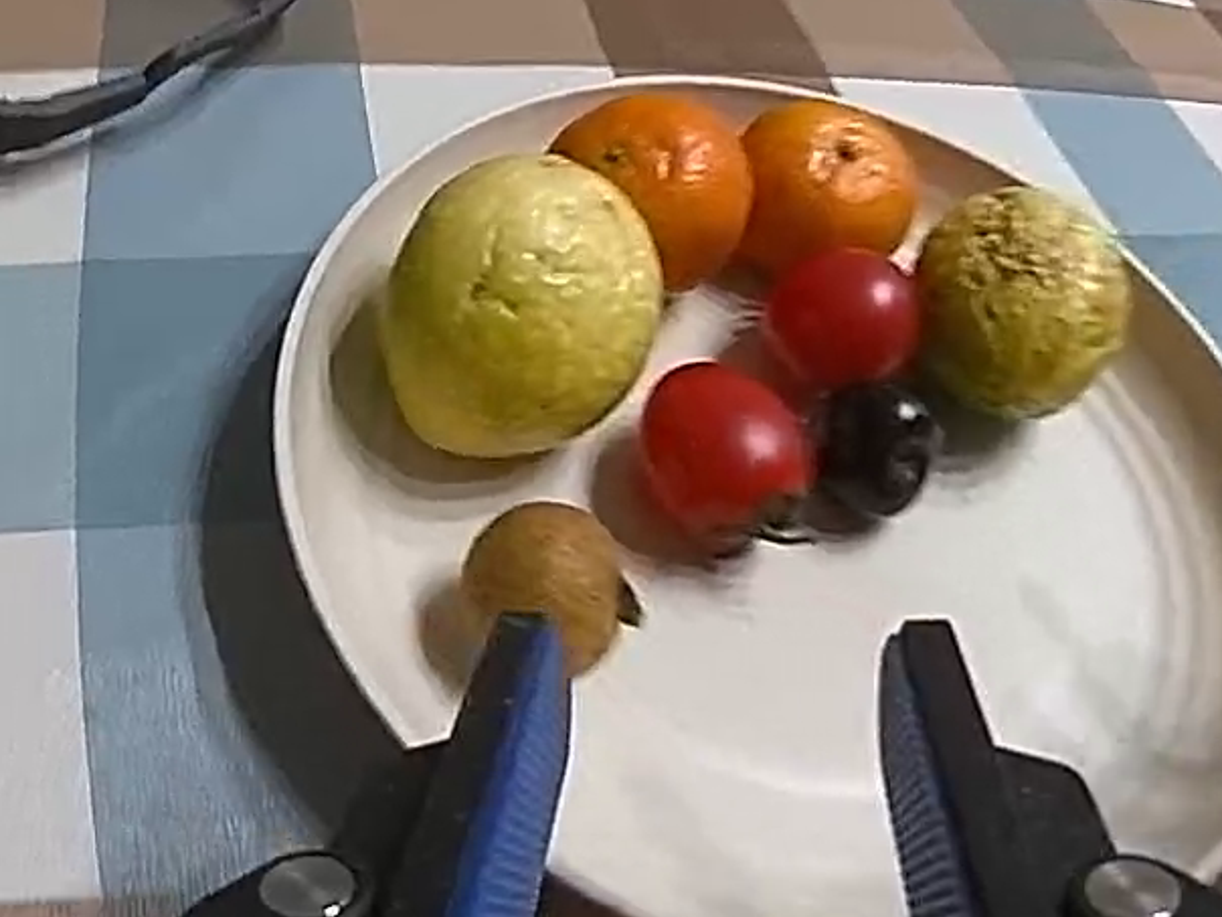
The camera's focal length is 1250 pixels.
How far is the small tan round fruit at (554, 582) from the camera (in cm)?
19.0
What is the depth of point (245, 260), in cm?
23.9
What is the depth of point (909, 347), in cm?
24.1
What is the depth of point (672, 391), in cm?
21.3
